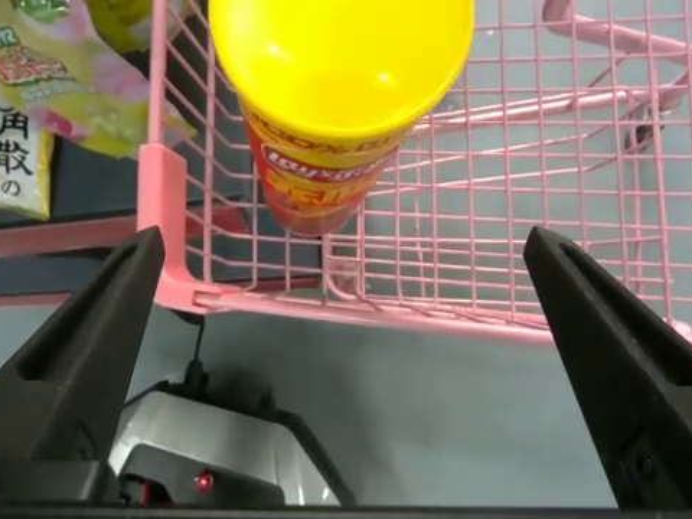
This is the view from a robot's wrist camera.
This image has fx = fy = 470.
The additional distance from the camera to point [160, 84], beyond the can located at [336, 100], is 108 millimeters.
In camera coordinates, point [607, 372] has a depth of 92 millimeters.
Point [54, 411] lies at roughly 66 millimeters from the camera.
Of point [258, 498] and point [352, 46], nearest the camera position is point [352, 46].
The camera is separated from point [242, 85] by 112 millimeters.
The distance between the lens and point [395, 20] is 116 millimeters.
